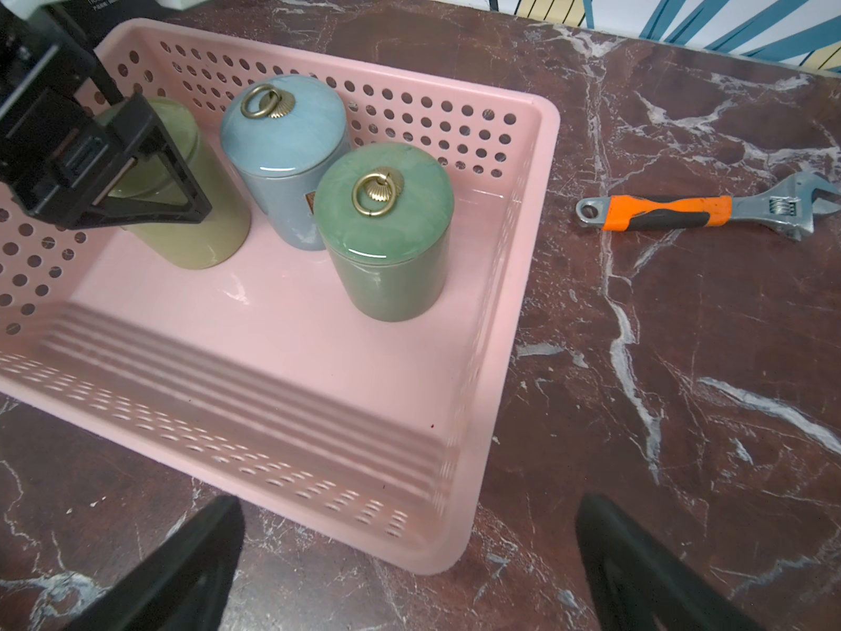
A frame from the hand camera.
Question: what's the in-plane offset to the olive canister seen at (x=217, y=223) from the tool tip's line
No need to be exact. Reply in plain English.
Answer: Getting the TCP in line with the olive canister seen at (x=217, y=223) takes 14 centimeters to the left and 2 centimeters up.

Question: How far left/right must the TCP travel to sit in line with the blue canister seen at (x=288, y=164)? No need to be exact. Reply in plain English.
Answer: Compared with the fingertips, the blue canister seen at (x=288, y=164) sits off to the side by 7 centimeters to the left.

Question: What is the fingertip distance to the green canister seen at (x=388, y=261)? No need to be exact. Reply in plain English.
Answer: The distance separating the green canister seen at (x=388, y=261) from the fingertips is 12 centimeters.

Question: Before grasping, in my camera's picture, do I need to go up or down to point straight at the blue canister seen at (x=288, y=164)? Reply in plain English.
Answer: In my own camera frame, to point at the blue canister seen at (x=288, y=164) I have to go up.

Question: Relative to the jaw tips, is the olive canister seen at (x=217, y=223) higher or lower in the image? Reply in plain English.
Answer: The olive canister seen at (x=217, y=223) is higher in the image.

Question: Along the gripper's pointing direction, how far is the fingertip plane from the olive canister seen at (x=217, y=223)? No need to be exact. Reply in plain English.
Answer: For the fingertips to be even with the olive canister seen at (x=217, y=223), the arm must advance 20 centimeters.

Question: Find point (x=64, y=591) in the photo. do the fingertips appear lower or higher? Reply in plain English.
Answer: The fingertips are higher in the photo.

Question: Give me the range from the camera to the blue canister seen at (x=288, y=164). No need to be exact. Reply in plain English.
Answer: The blue canister seen at (x=288, y=164) appears at a camera distance of 21 centimeters.

